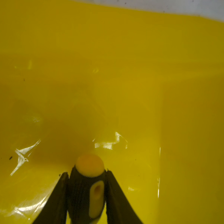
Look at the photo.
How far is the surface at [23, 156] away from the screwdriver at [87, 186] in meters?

The surface at [23, 156] and the screwdriver at [87, 186] are 0.063 metres apart.

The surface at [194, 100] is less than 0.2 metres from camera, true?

yes

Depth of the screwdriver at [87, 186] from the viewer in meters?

In this image, the depth of the screwdriver at [87, 186] is roughly 0.072 metres.

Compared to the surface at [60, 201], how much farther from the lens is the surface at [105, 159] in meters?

With the surface at [60, 201] set to zero depth, the surface at [105, 159] sits at 0.057 metres.

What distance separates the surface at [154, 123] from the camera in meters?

The camera sees the surface at [154, 123] at a depth of 0.129 metres.

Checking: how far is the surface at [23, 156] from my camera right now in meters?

The surface at [23, 156] is at a depth of 0.093 metres.

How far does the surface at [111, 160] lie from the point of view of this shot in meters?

From where the picture was taken, the surface at [111, 160] is about 0.124 metres away.

